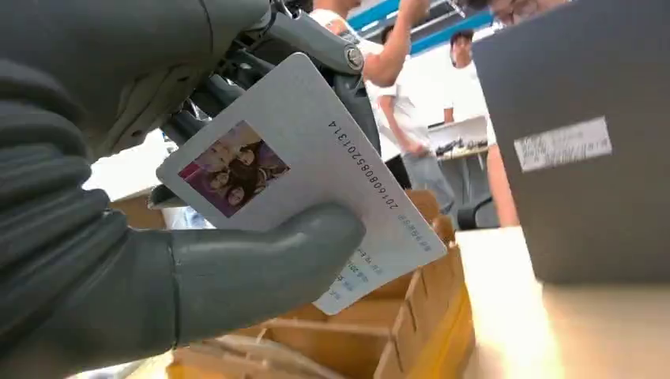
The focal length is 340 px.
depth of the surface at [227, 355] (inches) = 9.3
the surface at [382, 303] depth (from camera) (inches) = 11.1
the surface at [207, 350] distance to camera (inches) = 9.7
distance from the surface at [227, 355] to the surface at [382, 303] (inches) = 4.9
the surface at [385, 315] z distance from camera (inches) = 10.6
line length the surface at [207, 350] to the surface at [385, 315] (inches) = 5.4
